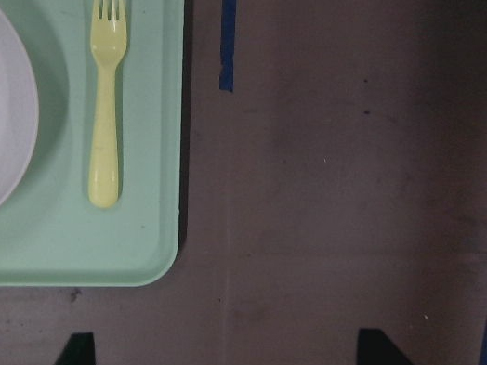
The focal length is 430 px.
Only counting the approach direction, the fork at x=108, y=23 is forward of the fingertip plane by 16.2 centimeters.
In the wrist camera view, aligning the jaws with the fork at x=108, y=23 takes a move of 7.1 centimeters left and 15.5 centimeters up.
